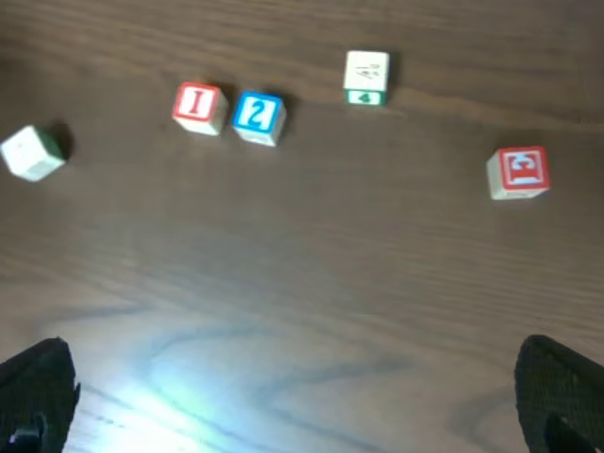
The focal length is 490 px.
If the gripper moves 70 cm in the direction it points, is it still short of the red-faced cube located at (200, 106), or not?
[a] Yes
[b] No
b
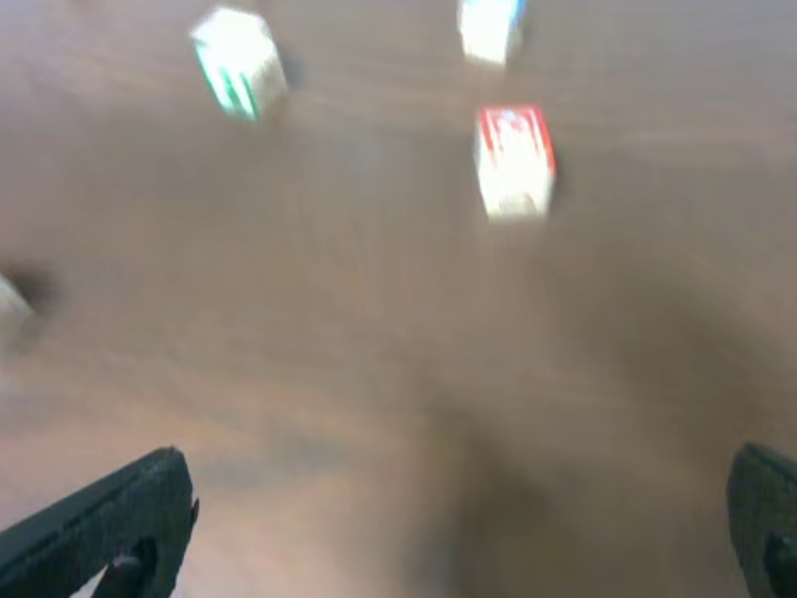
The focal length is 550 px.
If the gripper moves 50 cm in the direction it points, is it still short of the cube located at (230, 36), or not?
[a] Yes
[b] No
b
